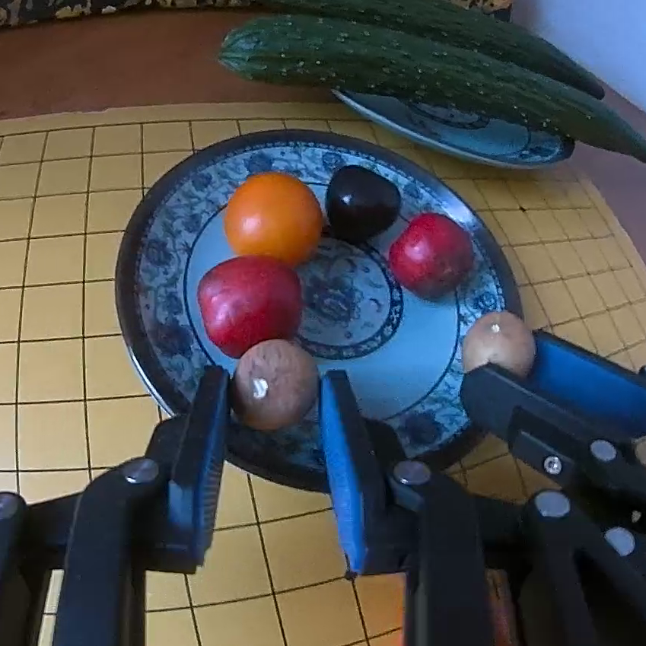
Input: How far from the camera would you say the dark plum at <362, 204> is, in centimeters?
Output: 17.0
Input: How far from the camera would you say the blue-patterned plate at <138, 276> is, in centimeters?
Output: 15.1
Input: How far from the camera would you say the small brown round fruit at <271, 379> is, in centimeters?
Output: 11.4
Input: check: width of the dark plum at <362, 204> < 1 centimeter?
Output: No
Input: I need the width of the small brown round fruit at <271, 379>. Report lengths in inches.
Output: 0.9
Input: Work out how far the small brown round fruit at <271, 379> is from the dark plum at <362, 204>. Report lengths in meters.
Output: 0.083
